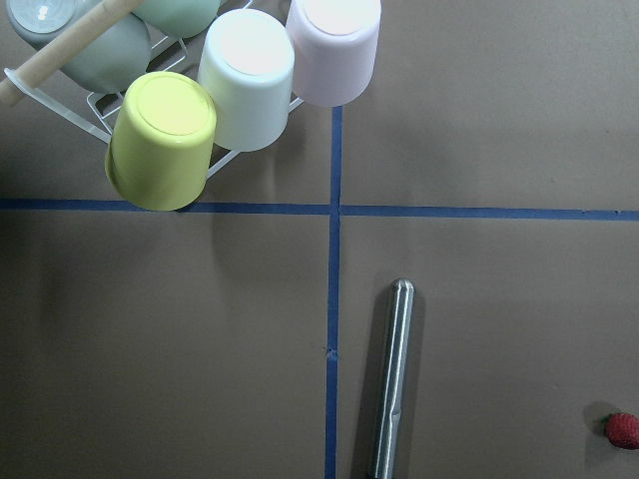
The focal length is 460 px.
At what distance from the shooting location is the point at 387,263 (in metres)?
0.43

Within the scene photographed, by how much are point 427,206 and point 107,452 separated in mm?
374

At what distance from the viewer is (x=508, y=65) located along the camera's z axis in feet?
1.47

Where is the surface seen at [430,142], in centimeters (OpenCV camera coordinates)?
(10.6, -9.5, 44.3)

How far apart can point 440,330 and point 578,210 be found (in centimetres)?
17.3

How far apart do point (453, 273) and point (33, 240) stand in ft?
1.31

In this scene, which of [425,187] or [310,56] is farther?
[425,187]

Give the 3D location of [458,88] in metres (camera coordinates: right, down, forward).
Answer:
(0.133, -0.148, 0.446)

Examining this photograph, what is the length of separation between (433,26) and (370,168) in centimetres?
15.3

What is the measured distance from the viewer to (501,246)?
435 mm

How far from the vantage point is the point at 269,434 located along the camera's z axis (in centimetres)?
42.4

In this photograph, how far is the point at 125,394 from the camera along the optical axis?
42.8 cm

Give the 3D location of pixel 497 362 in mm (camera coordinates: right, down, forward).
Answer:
(163, 111, 427)

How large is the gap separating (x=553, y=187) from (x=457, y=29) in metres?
0.18

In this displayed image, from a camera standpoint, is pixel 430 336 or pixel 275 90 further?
pixel 430 336

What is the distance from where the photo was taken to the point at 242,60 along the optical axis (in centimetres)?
28.9

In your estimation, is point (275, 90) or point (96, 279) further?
point (96, 279)

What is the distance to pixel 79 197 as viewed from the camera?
0.44 m

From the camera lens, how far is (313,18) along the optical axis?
29.1cm

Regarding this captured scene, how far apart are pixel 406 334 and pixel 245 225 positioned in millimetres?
180

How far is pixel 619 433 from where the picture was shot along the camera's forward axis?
15.69 inches
